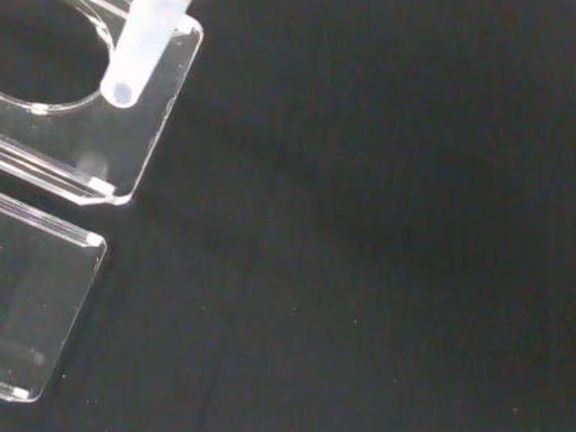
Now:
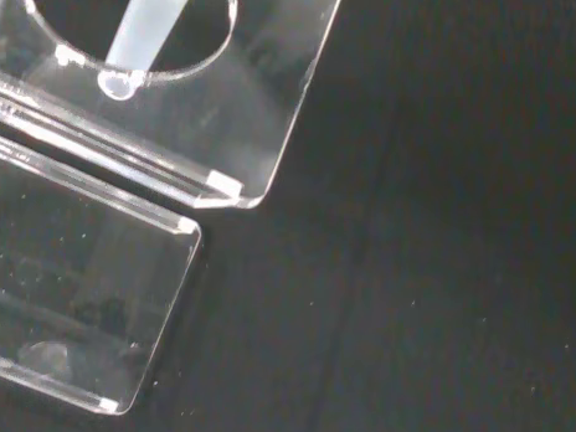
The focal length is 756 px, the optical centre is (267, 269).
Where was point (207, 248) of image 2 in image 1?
[113, 260]
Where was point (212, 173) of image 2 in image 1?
[93, 178]
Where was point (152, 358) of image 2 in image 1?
[60, 353]
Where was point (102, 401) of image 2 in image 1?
[14, 390]
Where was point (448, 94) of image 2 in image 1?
[326, 132]
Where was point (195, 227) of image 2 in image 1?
[101, 241]
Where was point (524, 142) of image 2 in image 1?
[390, 173]
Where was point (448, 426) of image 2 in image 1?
[321, 411]
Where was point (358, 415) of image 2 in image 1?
[243, 401]
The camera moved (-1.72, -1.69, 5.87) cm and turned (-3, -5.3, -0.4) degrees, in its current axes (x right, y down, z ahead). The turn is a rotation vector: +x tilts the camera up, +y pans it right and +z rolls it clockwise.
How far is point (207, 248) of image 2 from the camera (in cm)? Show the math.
Same point in image 1: (113, 260)
Lens distortion: small
Without the rotation = (113, 260) rotated by (3, 5.3, 0.4) degrees = (185, 220)
Parallax in y = 220 - 248 = -28 px
Pixels from centre = 220 - 269 = -49 px
Depth = (focal length * move down - pixels from centre * move ahead) / parallax = (756 * (-1.69) - (-49) * 5.87) / (-28) = (-1277.64 - (-287.63)) / (-28) = -990.01 / (-28) = 35.4 cm
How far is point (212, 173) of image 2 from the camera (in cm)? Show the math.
Same point in image 1: (93, 178)
Lens distortion: small
Without the rotation = (93, 178) rotated by (3, 5.3, 0.4) degrees = (165, 138)
Parallax in x = 165 - 212 = -47 px
Pixels from centre = 165 - 267 = -102 px
Depth = (focal length * move right - pixels from centre * move ahead) / parallax = (756 * (-1.72) - (-102) * 5.87) / (-47) = (-1300.32 - (-598.74)) / (-47) = -701.58 / (-47) = 14.9 cm
